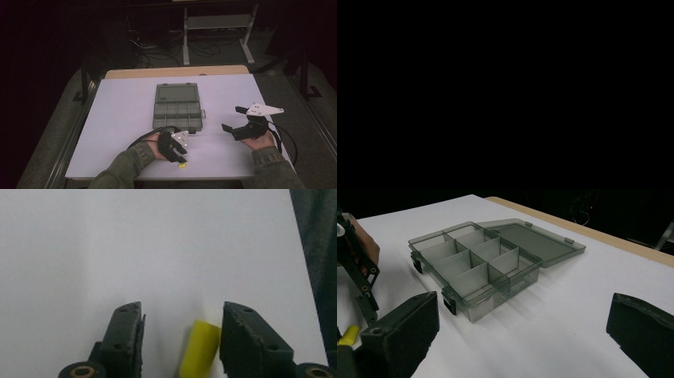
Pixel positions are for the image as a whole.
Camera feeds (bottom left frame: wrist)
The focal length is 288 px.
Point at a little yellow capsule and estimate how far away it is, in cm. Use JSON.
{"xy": [197, 350], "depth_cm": 11.4}
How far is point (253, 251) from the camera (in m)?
0.136
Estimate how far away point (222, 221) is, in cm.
13.8
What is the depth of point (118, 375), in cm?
7.2
